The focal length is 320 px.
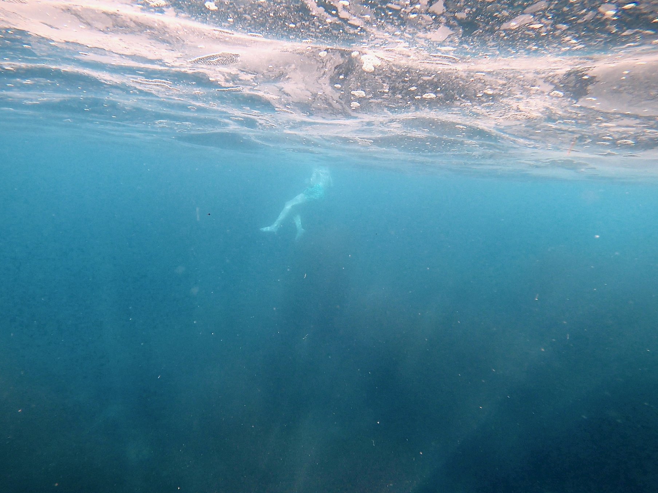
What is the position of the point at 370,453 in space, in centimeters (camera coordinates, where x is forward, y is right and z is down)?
(793, 96, 504)

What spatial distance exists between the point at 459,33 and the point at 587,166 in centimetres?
2080

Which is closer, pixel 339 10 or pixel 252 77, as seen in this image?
pixel 339 10

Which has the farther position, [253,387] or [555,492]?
[253,387]

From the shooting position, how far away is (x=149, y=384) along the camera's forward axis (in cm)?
992

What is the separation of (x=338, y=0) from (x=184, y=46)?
169 inches

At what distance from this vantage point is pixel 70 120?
1878 centimetres

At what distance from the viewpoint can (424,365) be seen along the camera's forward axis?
11.0m

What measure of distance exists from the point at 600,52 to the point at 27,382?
52.9ft

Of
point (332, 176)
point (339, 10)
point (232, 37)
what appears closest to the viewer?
point (339, 10)

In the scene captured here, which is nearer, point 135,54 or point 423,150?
point 135,54

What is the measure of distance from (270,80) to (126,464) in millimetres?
10620

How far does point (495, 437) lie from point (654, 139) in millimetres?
12372

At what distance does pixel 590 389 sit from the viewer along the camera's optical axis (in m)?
10.2

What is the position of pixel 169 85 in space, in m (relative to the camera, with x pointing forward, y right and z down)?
(10.59, -5.38, -5.40)

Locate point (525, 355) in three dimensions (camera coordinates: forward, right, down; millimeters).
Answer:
(11792, 6849, 3837)

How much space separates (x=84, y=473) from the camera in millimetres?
7107

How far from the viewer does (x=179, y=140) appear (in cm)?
2383

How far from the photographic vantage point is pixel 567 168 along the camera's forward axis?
22.6 m

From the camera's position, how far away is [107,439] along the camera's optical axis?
8.03m

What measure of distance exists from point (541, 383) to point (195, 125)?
1913 cm

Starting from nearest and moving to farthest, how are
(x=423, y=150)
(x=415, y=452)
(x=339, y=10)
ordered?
1. (x=339, y=10)
2. (x=415, y=452)
3. (x=423, y=150)

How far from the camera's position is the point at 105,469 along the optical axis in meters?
7.30
